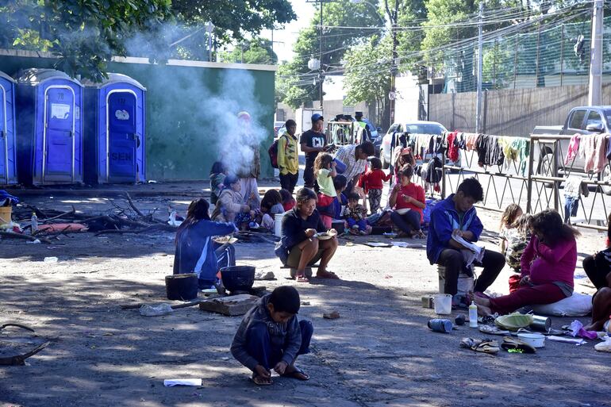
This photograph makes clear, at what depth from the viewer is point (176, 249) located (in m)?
8.16

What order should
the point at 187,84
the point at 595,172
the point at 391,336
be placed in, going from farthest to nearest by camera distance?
the point at 187,84 → the point at 595,172 → the point at 391,336

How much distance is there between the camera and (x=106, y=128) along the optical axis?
1961cm

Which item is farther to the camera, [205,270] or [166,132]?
[166,132]

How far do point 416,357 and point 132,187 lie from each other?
14.4 metres

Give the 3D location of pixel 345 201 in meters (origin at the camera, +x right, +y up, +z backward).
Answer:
(0.67, 0.03, -13.25)

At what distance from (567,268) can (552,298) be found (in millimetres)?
312

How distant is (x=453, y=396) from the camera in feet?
16.6

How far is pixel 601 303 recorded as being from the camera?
6879mm

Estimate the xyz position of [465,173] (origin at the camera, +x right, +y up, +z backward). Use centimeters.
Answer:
(493, 93, -2445)

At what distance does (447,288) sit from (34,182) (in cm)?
1338

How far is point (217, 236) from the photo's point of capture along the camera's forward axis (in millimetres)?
9172

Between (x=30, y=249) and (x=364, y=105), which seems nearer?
(x=30, y=249)

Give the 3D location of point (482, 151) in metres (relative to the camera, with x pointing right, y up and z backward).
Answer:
(3.32, 0.98, -14.89)

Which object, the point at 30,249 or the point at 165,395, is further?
the point at 30,249

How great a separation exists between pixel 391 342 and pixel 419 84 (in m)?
46.5

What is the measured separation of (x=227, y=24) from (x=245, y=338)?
23658mm

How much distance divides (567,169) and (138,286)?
9.94 m

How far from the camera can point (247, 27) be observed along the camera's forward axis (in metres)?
29.0

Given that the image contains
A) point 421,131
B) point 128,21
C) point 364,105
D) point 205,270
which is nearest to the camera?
point 205,270

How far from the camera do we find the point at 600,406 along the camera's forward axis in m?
4.95

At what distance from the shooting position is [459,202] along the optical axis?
304 inches

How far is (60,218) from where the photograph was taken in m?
13.0
